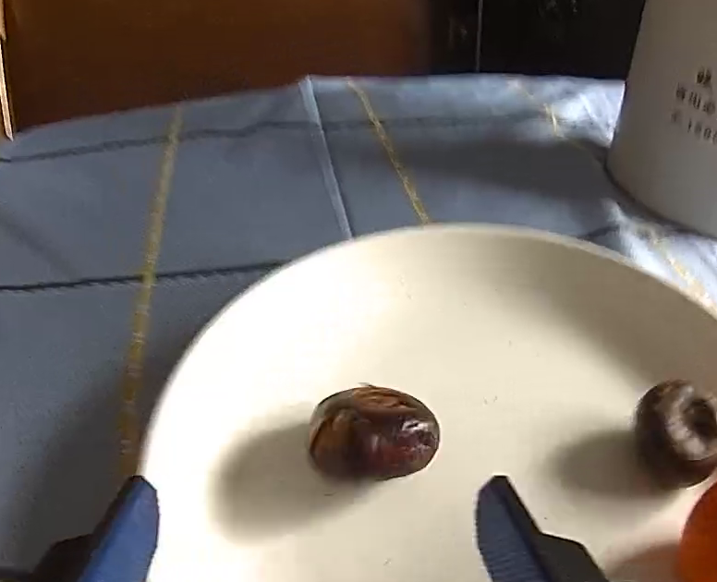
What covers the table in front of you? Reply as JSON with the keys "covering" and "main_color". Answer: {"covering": "tablecloth", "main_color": "blue-grey"}
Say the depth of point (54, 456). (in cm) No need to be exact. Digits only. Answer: 19
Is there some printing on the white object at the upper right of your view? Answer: Yes, dark printed characters.
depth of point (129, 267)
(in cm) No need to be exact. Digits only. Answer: 29
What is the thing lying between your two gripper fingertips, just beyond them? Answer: A shiny, dark brown date-like fruit
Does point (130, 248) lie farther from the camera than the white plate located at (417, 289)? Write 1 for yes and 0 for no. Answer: 1
